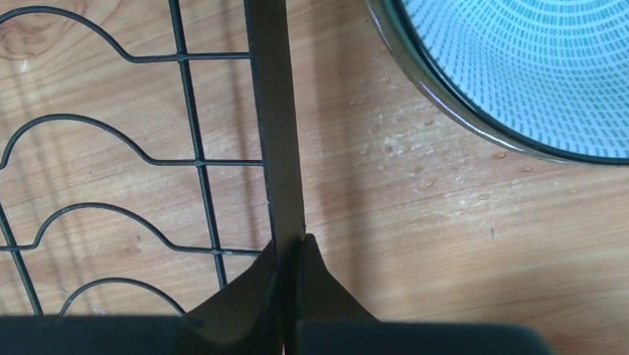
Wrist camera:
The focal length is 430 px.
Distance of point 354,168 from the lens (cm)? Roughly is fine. Depth: 17 centimetres.
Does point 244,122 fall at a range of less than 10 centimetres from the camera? No
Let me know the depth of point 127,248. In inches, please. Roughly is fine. It's 8 inches away.
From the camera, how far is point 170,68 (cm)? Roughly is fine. Close to 17 centimetres.
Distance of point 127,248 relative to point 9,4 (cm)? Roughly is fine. The distance is about 11 centimetres.
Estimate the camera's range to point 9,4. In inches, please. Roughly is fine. Maybe 7 inches.
